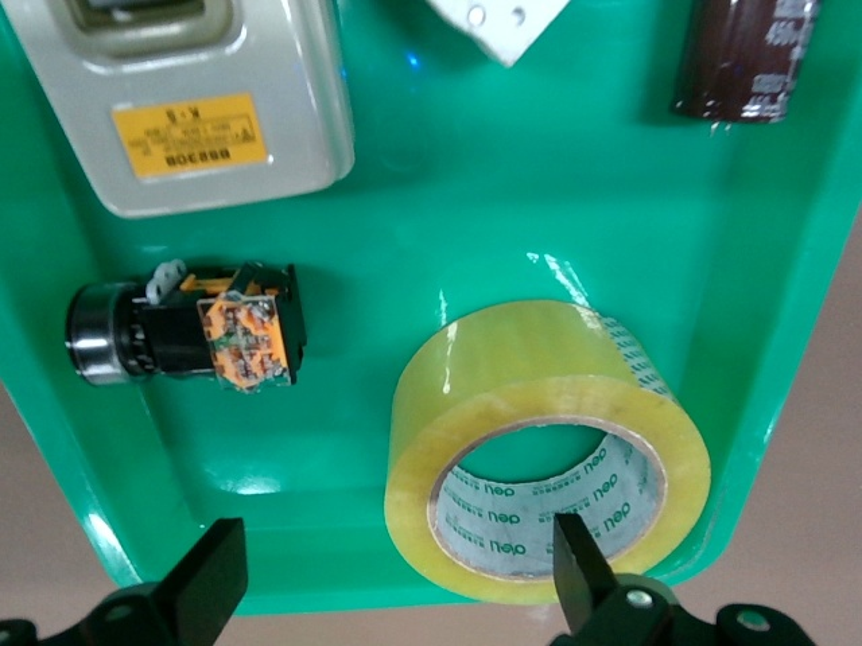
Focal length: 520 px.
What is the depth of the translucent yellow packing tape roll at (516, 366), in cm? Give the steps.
Real size ≈ 9.6 cm
Edge pixels: (385, 498), (675, 403)
Apparent size = √((675 − 385)² + (498 − 403)²) = 305 px
Distance from the camera = focal length × real size ÷ apparent size = 520 × 9.6 ÷ 305 = 16.4 cm
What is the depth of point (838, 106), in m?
0.14
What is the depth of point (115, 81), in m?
0.10
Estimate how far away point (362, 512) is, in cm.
24.4
